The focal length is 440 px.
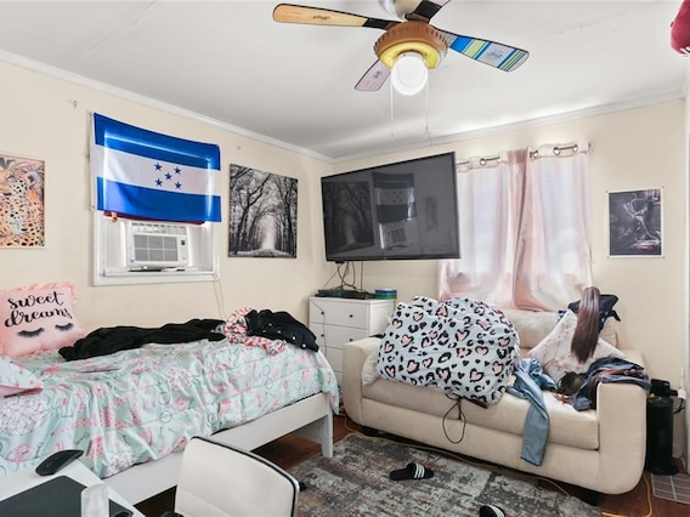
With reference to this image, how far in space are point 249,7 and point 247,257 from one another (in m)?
2.12

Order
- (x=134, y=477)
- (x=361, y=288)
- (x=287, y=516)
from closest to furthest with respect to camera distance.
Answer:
1. (x=287, y=516)
2. (x=134, y=477)
3. (x=361, y=288)

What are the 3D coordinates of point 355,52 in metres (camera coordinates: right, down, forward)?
(0.06, -1.13, 2.40)

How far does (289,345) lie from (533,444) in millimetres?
1477

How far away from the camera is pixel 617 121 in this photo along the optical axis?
3046 millimetres

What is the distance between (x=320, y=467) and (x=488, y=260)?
80.9 inches

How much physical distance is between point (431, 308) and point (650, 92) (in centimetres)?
206

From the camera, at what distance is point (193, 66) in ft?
8.45

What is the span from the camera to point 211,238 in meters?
3.48

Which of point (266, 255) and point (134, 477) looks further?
point (266, 255)

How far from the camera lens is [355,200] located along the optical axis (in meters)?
3.79

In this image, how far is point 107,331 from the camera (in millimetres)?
2552

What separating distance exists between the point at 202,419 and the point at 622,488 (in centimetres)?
211

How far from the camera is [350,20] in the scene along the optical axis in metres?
1.75

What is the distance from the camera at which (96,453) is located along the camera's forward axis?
175 centimetres

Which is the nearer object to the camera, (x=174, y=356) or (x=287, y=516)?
(x=287, y=516)

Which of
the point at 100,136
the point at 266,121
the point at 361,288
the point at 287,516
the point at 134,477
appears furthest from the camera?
the point at 361,288

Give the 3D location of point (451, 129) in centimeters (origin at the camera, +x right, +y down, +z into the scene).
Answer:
(91, -110, 369)

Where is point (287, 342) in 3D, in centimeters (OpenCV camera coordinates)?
(-35, 51, 266)

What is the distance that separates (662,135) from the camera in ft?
9.45

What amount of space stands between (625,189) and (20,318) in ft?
12.6

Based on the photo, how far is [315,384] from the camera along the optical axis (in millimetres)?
2735
